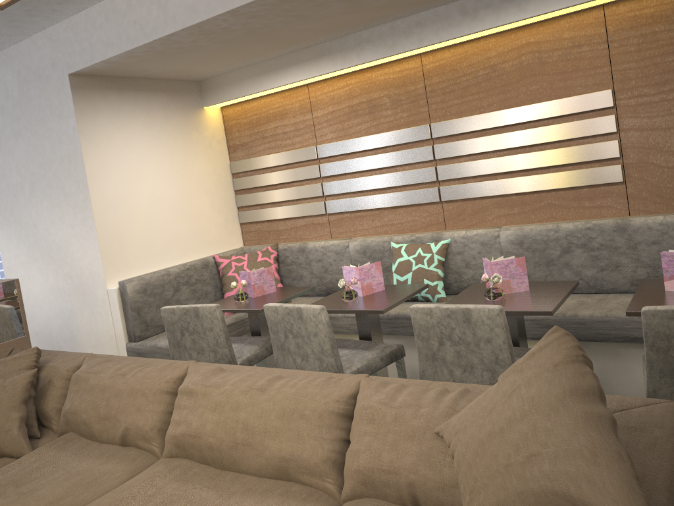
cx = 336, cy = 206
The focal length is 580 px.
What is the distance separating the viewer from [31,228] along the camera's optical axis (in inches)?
161

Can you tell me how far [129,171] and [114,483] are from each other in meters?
2.34

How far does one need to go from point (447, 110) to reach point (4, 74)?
302 cm

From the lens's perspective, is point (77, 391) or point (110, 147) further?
point (110, 147)

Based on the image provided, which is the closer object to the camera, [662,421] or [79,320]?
[662,421]

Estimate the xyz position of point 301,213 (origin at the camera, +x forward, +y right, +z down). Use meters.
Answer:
(4.36, -0.26, 0.04)

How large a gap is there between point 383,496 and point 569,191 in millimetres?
2267

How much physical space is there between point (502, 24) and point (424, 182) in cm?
109

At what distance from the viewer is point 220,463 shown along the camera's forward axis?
6.32ft

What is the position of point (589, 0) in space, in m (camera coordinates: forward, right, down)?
(2.95, 1.28, -1.05)

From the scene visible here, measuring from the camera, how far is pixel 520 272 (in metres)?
2.65

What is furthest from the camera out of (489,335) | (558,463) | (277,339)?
(277,339)

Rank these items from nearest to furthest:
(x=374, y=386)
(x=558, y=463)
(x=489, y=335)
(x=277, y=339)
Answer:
1. (x=558, y=463)
2. (x=374, y=386)
3. (x=489, y=335)
4. (x=277, y=339)

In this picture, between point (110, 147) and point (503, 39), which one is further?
point (110, 147)

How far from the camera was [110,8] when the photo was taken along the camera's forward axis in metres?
3.31

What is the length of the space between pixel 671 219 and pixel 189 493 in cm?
253

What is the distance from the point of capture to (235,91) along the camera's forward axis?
14.2 feet

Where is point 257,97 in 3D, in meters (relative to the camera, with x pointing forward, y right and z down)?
(4.47, -0.61, -0.84)

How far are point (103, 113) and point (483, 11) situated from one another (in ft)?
8.06

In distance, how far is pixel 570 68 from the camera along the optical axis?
322 cm

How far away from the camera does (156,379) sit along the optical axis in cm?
226

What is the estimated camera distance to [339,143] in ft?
13.4

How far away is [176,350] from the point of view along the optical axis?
308 cm
